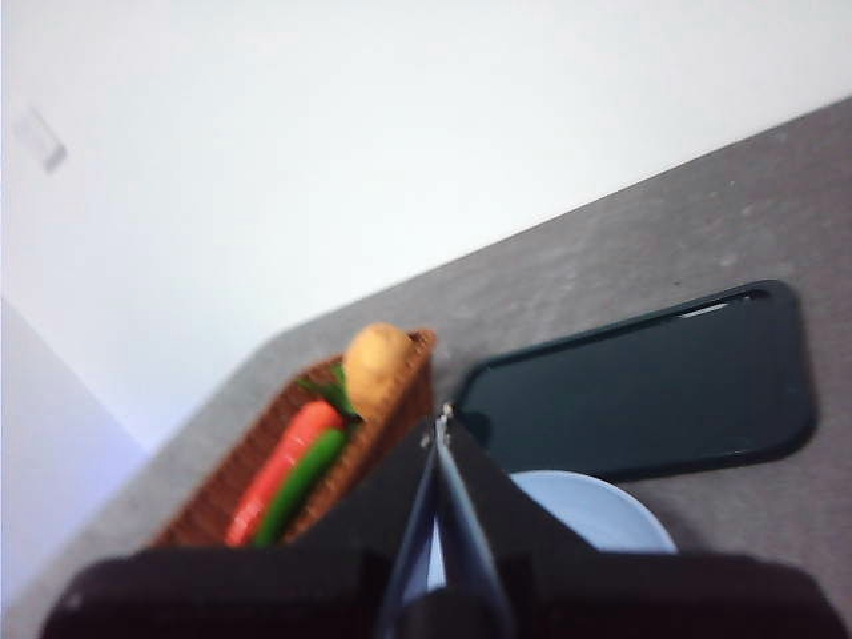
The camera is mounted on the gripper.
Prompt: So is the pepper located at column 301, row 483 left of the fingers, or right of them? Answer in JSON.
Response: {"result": "left"}

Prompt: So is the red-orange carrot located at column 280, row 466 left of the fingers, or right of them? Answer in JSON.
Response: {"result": "left"}

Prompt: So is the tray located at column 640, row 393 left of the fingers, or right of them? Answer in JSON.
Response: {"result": "right"}

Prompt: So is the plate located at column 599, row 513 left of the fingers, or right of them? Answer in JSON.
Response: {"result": "right"}

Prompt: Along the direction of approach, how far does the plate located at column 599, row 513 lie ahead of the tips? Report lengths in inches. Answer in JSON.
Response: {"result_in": 5.9}

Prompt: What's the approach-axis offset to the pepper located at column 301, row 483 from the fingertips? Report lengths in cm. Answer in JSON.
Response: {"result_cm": 29.0}

